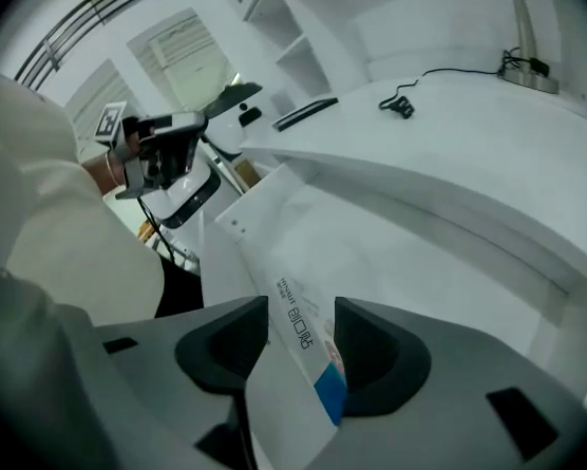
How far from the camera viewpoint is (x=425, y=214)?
0.654 feet

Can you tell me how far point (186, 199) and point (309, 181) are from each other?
34.73 inches

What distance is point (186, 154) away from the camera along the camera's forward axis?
0.22 m

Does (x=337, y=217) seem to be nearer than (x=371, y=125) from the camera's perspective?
No

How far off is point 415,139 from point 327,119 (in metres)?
0.23

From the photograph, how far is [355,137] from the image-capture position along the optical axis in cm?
17.7

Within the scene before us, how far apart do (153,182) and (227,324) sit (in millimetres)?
295

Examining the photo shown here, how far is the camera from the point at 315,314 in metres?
0.21

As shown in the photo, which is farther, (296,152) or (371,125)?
(296,152)

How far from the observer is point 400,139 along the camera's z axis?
0.13m

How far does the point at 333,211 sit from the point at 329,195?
5.0cm

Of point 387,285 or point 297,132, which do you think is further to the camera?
point 297,132

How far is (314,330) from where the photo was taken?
0.20m

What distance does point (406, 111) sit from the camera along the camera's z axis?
0.462 ft

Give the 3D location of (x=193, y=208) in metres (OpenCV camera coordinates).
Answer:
(-0.654, -0.162, 0.944)

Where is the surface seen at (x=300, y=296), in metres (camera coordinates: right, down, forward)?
(0.010, 0.094, 0.238)

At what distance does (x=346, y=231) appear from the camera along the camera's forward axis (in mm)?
262

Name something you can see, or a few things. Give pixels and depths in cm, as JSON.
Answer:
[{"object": "thin white packet", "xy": [305, 357], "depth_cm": 18.2}]
